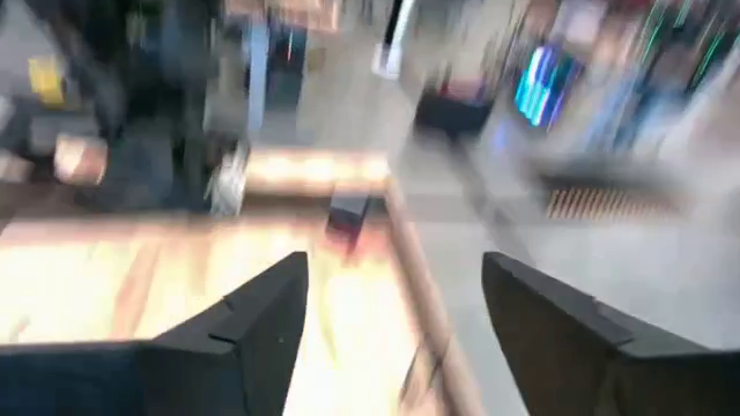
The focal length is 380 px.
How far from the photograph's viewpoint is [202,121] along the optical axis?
1.016 feet

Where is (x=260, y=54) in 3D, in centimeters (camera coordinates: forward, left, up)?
(212.9, 61.8, 86.4)

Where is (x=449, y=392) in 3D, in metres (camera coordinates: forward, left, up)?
(0.500, -0.108, -0.251)

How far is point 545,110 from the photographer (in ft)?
10.31

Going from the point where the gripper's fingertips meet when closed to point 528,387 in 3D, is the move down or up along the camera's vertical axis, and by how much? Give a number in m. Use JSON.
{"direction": "down", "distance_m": 0.023}

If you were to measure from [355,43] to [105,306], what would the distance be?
3.55 metres

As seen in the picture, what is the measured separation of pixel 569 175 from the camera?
2.63m

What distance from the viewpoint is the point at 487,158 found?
8.431ft

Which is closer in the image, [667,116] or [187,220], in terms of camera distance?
[187,220]

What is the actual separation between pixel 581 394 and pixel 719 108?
3.89 metres

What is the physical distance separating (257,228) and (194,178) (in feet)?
1.22

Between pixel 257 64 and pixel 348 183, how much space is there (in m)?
1.67

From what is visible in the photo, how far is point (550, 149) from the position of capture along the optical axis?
2.86 metres

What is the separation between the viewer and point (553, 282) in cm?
8.4

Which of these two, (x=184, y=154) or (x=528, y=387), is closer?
(x=528, y=387)

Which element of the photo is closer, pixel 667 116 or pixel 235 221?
pixel 235 221

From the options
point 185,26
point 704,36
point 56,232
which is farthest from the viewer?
point 704,36

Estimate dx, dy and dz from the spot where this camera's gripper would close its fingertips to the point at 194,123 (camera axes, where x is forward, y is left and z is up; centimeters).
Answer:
(19.3, 15.2, 8.6)

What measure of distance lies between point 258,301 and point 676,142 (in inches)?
154.41

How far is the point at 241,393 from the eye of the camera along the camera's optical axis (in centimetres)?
5.7

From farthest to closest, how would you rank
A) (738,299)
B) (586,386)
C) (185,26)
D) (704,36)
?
(704,36) > (738,299) > (185,26) > (586,386)

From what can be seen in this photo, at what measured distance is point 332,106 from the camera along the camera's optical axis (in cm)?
268.5

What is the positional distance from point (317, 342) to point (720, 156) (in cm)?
413.9

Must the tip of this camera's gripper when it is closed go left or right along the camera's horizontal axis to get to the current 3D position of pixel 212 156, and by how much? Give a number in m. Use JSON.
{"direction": "left", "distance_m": 0.143}

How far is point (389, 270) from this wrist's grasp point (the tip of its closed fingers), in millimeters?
560

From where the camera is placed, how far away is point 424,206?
2073 millimetres

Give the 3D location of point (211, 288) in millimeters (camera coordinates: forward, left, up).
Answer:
(562, 238, -125)
